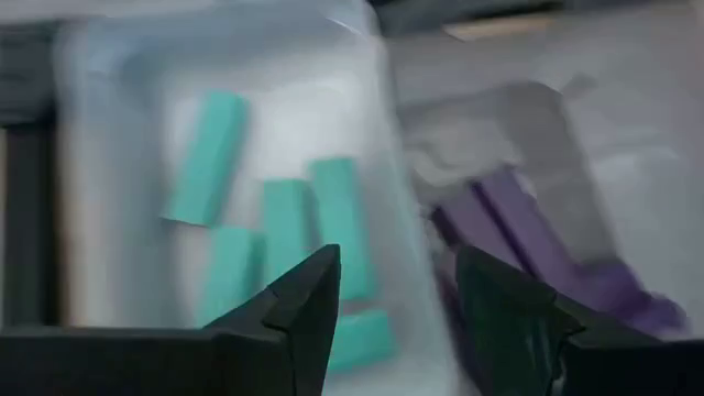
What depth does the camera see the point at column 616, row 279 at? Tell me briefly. I'd say 20.2 centimeters.
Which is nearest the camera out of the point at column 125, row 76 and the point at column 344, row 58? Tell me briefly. The point at column 125, row 76, I think.
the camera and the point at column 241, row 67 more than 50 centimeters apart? No
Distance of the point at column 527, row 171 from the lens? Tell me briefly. About 22.1 centimeters from the camera.
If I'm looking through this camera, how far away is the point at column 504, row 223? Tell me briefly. About 20.3 centimeters from the camera.
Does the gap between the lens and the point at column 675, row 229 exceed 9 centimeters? Yes
